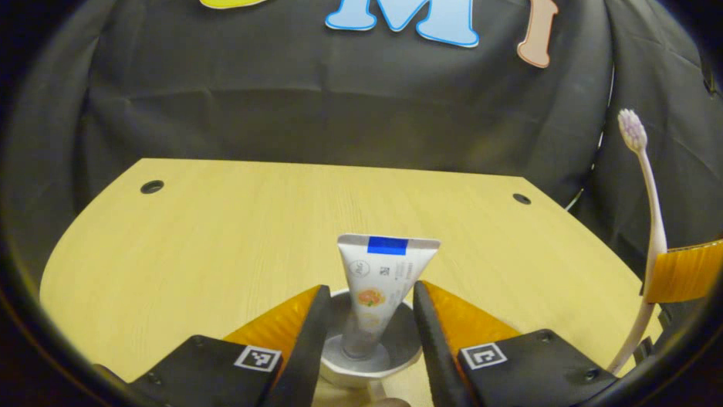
Q: Tell me if the black cloth wall at pixel <309, 102> is beyond 23 cm from the camera.
A: yes
